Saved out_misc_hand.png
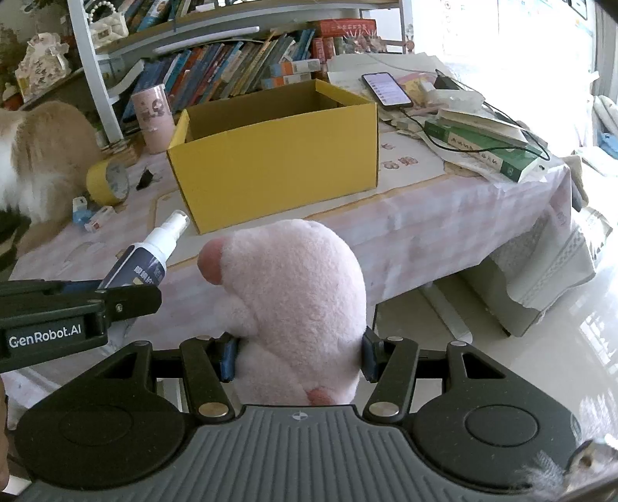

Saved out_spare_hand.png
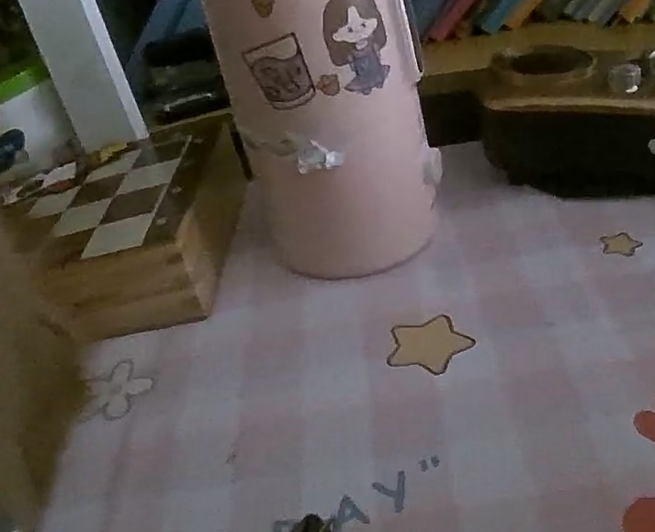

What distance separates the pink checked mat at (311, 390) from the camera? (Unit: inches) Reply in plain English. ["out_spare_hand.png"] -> Along the camera's viewing axis, the pink checked mat at (311, 390) is 10.7 inches out.
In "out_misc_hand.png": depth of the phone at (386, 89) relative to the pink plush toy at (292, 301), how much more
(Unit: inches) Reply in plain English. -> The camera's distance to the phone at (386, 89) is greater than its distance to the pink plush toy at (292, 301) by 19.5 inches.
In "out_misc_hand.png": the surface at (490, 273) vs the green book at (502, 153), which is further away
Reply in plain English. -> Measured from the camera, the farther of the surface at (490, 273) and the green book at (502, 153) is the surface at (490, 273).
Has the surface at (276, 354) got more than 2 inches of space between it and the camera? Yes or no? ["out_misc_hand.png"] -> yes
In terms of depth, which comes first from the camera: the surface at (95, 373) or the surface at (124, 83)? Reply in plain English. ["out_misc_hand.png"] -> In the depth comparison of the surface at (95, 373) and the surface at (124, 83), the closer one is the surface at (95, 373).
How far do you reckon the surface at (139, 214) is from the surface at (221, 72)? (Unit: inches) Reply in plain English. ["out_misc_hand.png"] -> A string stretched from the surface at (139, 214) to the surface at (221, 72) would measure 22.6 inches.
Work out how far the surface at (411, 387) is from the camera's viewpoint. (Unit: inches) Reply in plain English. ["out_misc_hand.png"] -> In camera coordinates, the surface at (411, 387) has a depth of 2.6 inches.
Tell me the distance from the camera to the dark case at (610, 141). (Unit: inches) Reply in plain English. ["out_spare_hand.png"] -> The z-distance from the camera to the dark case at (610, 141) is 12.8 inches.
